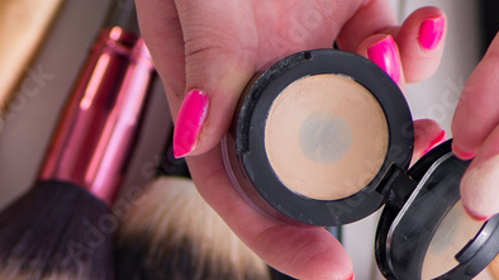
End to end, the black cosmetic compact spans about 6.8 cm.
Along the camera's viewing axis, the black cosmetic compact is 34.7 cm out.
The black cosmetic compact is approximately 3.5 cm in width.
